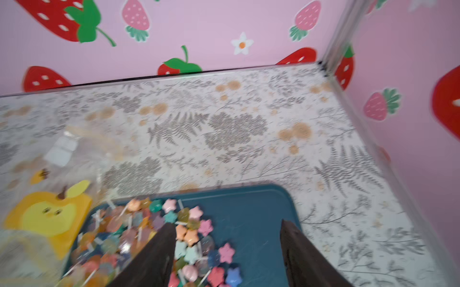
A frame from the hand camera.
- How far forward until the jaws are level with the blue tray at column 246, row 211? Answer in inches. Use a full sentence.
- Along the tool axis, the blue tray at column 246, row 211 sits beyond the tool tip by 5.6 in.
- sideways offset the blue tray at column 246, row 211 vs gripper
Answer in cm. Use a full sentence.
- To line the gripper up with the blue tray at column 246, row 211, it needs to move 3.4 cm to the right.
